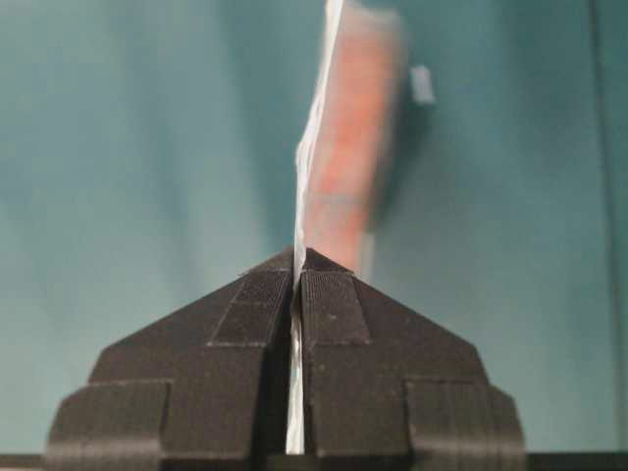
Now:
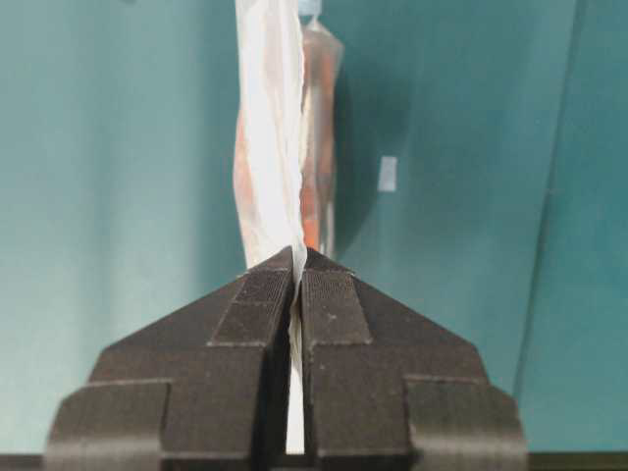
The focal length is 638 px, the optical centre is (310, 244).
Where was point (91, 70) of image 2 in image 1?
[130, 67]
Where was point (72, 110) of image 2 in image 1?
[123, 108]
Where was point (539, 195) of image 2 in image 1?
[589, 76]
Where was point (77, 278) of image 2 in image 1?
[163, 262]
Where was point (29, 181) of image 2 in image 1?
[104, 182]
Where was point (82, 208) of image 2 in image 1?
[153, 196]
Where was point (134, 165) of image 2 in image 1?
[187, 145]
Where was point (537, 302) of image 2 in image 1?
[619, 191]
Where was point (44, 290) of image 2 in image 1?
[139, 280]
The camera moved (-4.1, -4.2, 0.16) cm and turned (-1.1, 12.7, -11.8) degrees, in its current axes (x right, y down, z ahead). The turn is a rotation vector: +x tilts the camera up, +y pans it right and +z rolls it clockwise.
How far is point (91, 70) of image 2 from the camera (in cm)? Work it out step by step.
In image 1: (130, 67)
Lens distortion: small
Without the rotation = (130, 67) rotated by (1.1, -12.7, 11.8) degrees = (11, -14)
Parallax in y = -14 − 70 = -84 px
Pixels from centre = -14 − 244 = -258 px
Depth = (focal length × move down − pixels from centre × move ahead) / parallax = (638 × (-4.2) − (-258) × 0.16) / (-84) = (-2679.6 − (-41.28)) / (-84) = -2638.32 / (-84) = 31.4 cm
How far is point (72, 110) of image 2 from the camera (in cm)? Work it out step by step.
In image 1: (123, 108)
Lens distortion: small
Without the rotation = (123, 108) rotated by (1.1, -12.7, 11.8) degrees = (-7, 28)
Parallax in y = 28 − 110 = -82 px
Pixels from centre = 28 − 244 = -216 px
Depth = (focal length × move down − pixels from centre × move ahead) / parallax = (638 × (-4.2) − (-216) × 0.16) / (-82) = (-2679.6 − (-34.56)) / (-82) = -2645.04 / (-82) = 32.3 cm
